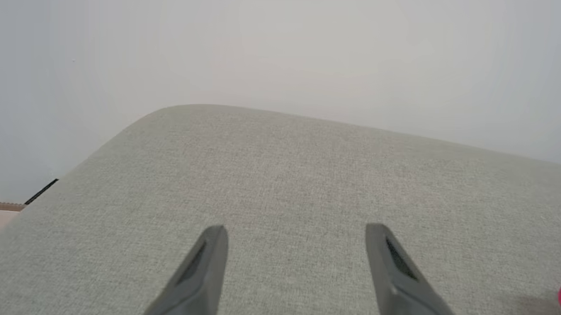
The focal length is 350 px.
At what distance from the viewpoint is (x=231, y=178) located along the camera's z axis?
1.089ft

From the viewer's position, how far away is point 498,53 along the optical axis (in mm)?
546

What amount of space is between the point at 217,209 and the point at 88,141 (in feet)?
2.10

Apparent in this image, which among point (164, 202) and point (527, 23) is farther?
point (527, 23)

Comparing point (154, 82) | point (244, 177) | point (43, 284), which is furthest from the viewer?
point (154, 82)

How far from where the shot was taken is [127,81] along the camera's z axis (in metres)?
0.70

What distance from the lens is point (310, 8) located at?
57.0 centimetres

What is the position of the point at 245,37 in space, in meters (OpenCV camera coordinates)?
(-0.060, -0.206, 0.616)

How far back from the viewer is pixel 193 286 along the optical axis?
0.08 metres

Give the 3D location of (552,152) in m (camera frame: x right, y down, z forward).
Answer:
(0.504, -0.010, 0.607)

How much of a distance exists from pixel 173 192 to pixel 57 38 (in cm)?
55.8

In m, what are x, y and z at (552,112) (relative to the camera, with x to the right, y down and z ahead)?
(0.472, -0.080, 0.573)

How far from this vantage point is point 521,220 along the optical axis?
293 millimetres

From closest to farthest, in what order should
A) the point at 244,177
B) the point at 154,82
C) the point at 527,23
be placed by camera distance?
1. the point at 244,177
2. the point at 527,23
3. the point at 154,82

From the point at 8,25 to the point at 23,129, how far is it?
22.9cm

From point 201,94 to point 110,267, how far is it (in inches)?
19.13

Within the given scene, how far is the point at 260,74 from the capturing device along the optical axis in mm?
643

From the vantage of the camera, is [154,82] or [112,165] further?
[154,82]

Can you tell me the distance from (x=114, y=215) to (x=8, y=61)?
0.65 meters

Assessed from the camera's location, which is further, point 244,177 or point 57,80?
point 57,80

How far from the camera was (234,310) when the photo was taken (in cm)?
21.0

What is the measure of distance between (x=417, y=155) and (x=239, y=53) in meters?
0.38

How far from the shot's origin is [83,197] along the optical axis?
1.027ft
